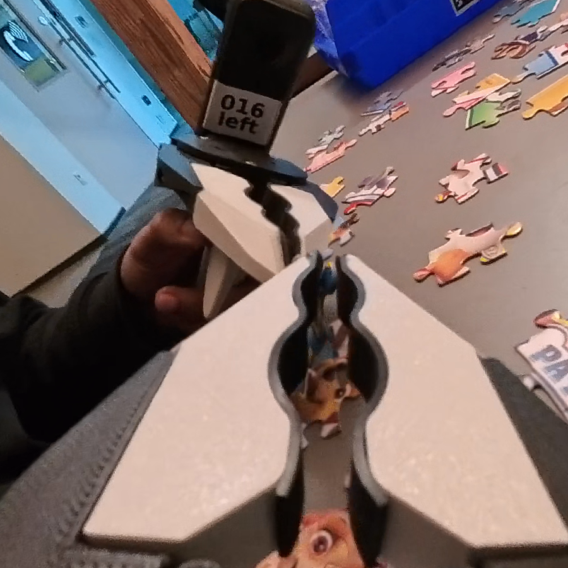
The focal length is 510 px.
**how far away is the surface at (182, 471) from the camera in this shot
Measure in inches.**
2.9 in.

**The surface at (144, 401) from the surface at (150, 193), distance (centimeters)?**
522.7 cm.

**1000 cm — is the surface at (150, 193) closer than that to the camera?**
Yes.

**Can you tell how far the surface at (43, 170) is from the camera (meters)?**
4.159 m.

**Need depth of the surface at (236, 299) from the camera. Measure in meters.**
0.271 m.

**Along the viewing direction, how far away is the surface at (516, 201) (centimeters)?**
27.0 cm.

